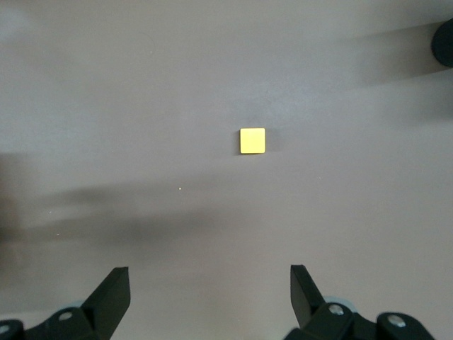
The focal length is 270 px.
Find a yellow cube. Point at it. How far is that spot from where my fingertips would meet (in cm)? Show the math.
Where the fingertips would meet: at (210, 270), depth: about 16.4 cm
Yellow cube: at (252, 136), depth: about 55.7 cm
Forward = object depth - fingertip depth = 55.7 - 16.4 = 39.3 cm
Right of the fingertips: about 6.0 cm
Down from the fingertips: about -13.0 cm
Total distance = sqrt(forward^2 + right^2 + down^2) = sqrt(39.3^2 + 6.0^2 + (-13.0)^2) = 41.8 cm
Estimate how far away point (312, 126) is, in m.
0.59
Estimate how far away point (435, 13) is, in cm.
54.7
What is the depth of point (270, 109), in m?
0.59
